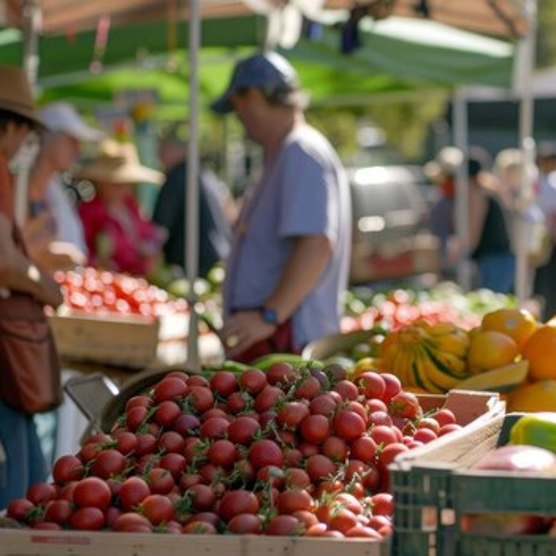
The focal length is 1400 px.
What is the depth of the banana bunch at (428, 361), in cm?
378.3
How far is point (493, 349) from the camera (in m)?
3.707
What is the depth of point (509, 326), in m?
3.781
